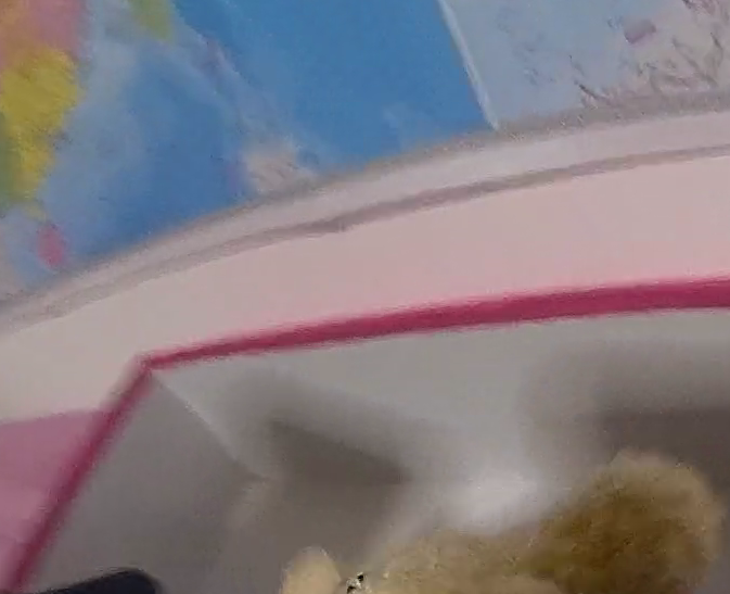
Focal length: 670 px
Query: Estimate how far from the lens pixel (362, 548) is. (Unit: cm)
Result: 27 centimeters
Query: 50 centimeters: is pixel (244, 162) farther than that from the camera? Yes or no?
Result: No
Query: Work out how far pixel (266, 115) is from the camera's viewpoint. (Unit: cm)
Result: 25 centimeters
Query: the camera and pixel (28, 382) less than 25 centimeters apart? Yes or no?
Result: No
